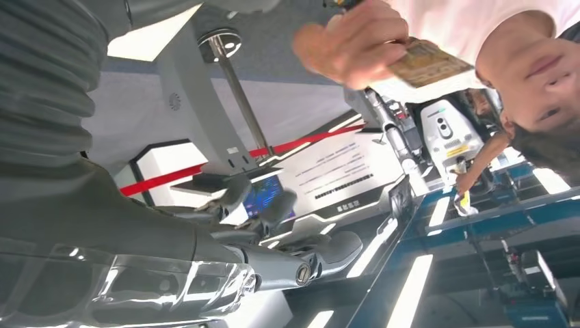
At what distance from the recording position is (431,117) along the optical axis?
5.624 feet

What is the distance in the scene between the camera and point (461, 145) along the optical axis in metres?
1.647

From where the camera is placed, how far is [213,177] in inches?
56.84

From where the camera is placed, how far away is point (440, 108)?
1683 mm
